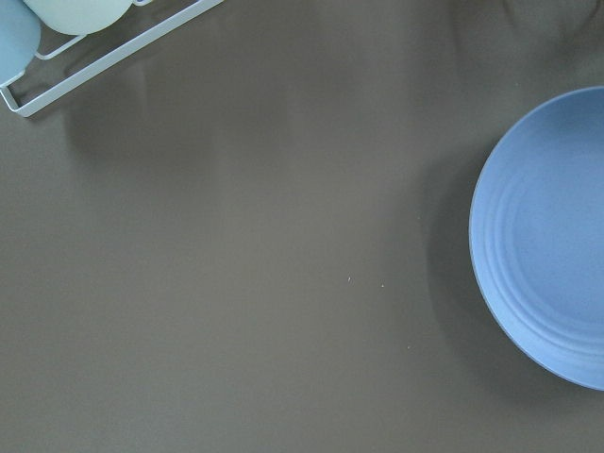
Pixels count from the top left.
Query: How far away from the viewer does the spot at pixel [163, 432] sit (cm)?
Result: approximately 33.9 cm
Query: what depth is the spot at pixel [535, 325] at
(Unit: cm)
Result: approximately 33.6 cm
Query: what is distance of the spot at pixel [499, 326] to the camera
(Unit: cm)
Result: approximately 34.4 cm
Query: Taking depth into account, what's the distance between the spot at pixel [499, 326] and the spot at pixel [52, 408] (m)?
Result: approximately 0.355 m
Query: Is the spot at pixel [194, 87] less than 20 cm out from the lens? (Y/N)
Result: N
